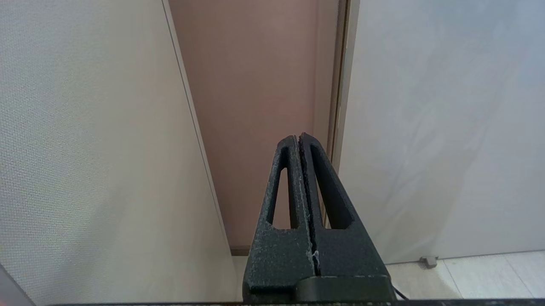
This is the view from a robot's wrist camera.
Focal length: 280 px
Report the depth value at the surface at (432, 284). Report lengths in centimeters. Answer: ~79.3 cm
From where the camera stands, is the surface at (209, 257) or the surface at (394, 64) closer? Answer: The surface at (394, 64)
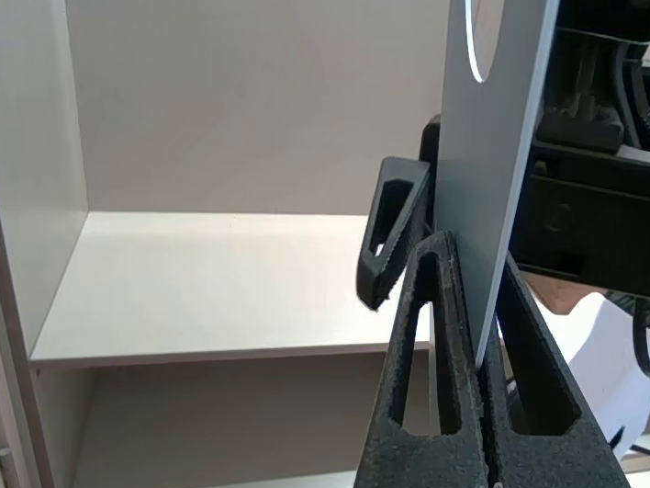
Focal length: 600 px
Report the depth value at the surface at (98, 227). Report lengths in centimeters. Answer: ~116.3 cm
